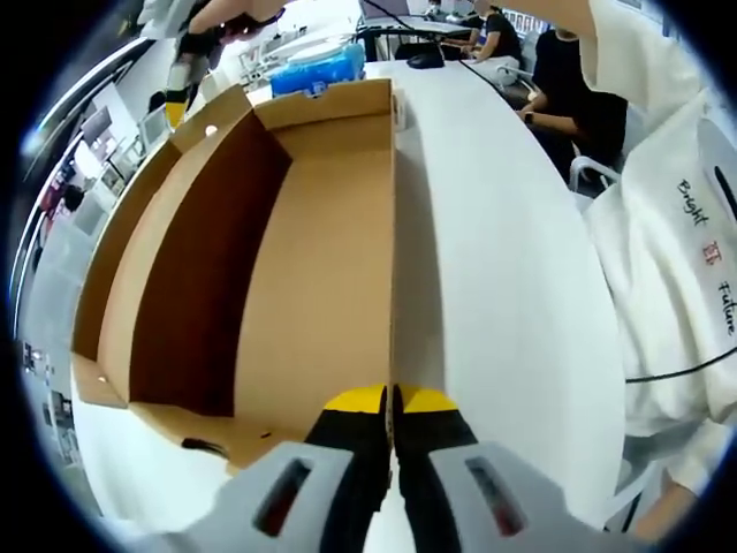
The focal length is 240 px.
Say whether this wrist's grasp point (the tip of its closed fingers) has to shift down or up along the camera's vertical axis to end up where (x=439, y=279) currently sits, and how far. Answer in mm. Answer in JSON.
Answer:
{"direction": "up", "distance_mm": 51}

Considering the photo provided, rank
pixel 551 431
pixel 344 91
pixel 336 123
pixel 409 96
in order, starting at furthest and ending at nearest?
pixel 409 96 > pixel 336 123 > pixel 344 91 > pixel 551 431

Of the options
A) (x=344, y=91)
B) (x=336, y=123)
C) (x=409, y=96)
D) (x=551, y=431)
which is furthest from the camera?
(x=409, y=96)

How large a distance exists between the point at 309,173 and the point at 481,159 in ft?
0.651

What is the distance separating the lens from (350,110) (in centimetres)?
19.8

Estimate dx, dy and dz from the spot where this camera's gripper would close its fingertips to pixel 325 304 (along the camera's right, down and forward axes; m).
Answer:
(-0.043, -0.032, 0.054)

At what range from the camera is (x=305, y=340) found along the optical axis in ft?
0.548

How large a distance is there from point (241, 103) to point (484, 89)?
17.06 inches

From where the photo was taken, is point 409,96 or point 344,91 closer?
point 344,91

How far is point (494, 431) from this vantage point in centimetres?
13.1

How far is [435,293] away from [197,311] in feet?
0.615

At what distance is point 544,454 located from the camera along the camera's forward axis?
11.5 centimetres

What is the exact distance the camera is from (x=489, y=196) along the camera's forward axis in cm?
21.5

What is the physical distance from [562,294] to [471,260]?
8.8cm

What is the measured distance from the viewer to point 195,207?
0.143 meters

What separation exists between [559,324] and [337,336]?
17.4 centimetres

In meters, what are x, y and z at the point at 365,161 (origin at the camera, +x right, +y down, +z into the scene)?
(-0.022, -0.129, 0.244)

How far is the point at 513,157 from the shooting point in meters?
0.241

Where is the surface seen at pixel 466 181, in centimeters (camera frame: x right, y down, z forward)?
(8.3, -10.1, 22.5)

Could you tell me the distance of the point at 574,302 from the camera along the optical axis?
0.162 meters

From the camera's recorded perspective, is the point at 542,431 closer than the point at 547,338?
Yes

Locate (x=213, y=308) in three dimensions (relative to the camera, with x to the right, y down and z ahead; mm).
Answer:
(-143, 24, 164)

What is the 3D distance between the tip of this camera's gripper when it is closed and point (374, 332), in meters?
0.045

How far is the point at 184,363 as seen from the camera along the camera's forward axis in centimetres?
12.0

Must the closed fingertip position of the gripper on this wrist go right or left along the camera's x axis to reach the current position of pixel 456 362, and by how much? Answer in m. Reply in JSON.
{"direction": "right", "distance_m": 0.051}

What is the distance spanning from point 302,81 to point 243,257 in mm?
205

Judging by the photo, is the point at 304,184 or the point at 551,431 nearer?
the point at 551,431
